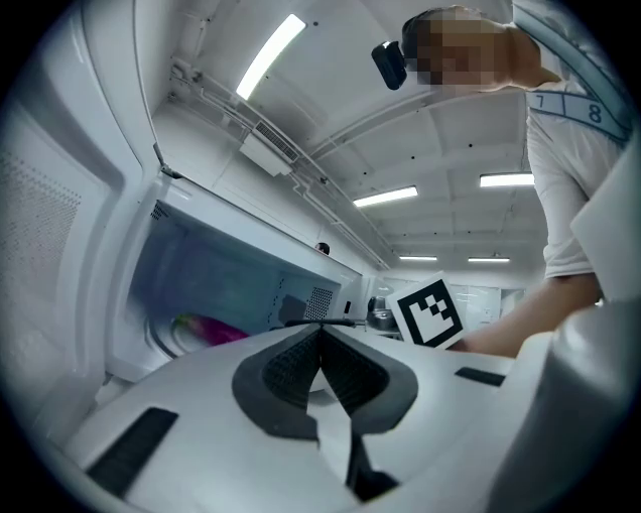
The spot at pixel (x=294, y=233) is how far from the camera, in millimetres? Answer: 3426
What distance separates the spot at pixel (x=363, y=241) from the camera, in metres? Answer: 4.308
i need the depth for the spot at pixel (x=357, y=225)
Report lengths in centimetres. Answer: 447.9
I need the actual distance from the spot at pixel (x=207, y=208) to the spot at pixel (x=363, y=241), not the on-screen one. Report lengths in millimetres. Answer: 4406
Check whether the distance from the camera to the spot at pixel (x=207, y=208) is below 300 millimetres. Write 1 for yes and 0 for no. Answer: 1
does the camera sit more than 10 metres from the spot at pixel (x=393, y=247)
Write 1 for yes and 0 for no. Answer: 0
